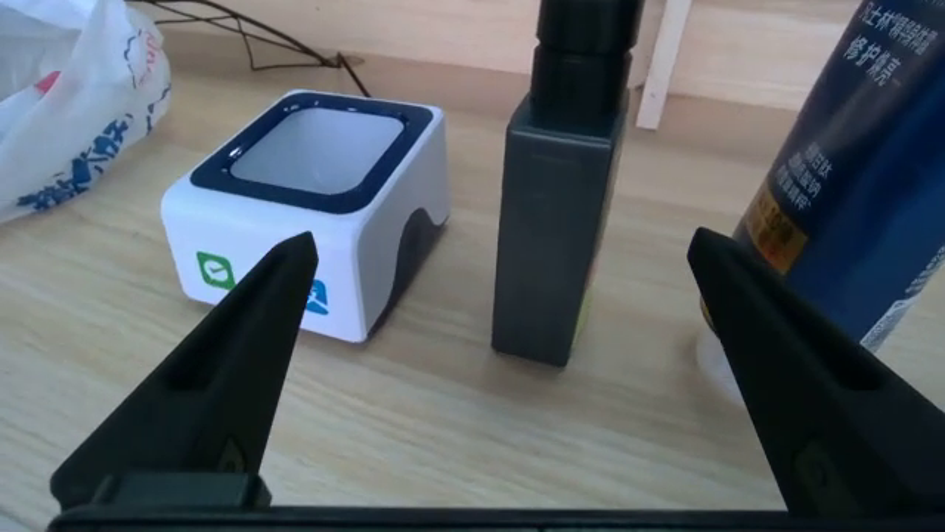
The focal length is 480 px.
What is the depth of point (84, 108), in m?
0.293
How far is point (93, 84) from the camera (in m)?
0.297
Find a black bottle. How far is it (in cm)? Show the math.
Location: (566, 126)
Endpoints: (504, 167), (612, 185)
Span in pixels = √((612 − 504)² + (185 − 167)²) = 109 px
Physical span ≈ 3.3 cm
Depth = focal length × physical span ÷ span in pixels = 480 × 3.3 ÷ 109 = 14.5 cm
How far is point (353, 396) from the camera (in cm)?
18.6
